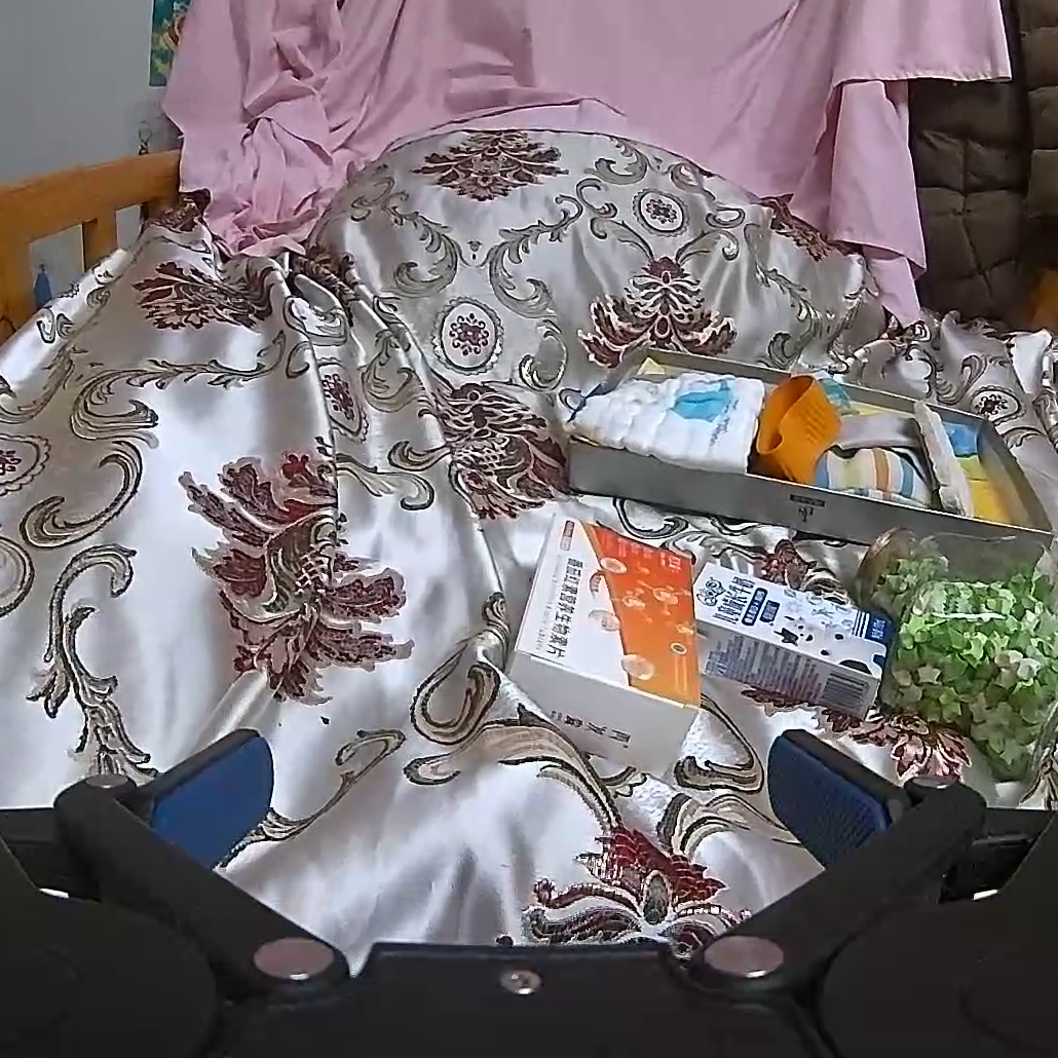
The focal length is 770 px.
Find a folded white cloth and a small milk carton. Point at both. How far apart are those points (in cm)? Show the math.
Folded white cloth: pixel (677, 420), depth ≈ 50.7 cm
Small milk carton: pixel (790, 641), depth ≈ 36.9 cm
Difference in the image plane ≈ 13.7 cm
Depth difference = 50.7 − 36.9 = 13.8 cm
Distance = √(difference in the image plane² + depth difference²) = √(13.7² + 13.8²) = 19.4 cm
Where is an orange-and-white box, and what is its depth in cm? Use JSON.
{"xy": [615, 636], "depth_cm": 31.4}
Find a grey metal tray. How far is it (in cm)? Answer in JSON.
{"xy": [718, 487], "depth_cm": 50.0}
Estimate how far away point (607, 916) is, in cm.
20.5
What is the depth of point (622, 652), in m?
0.307
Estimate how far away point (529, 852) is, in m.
0.214
